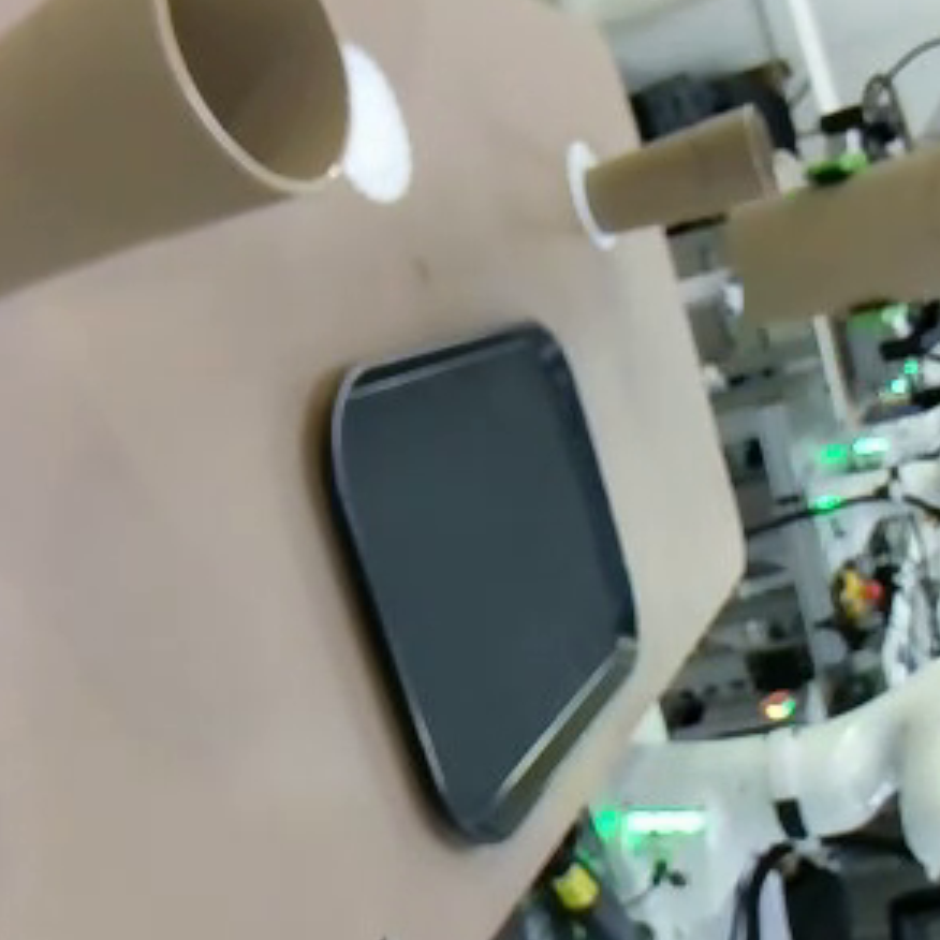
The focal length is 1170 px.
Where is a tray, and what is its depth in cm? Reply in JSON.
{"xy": [484, 568], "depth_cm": 68.4}
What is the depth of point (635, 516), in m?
0.960
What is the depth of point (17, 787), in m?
0.341
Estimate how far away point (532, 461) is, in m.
0.779
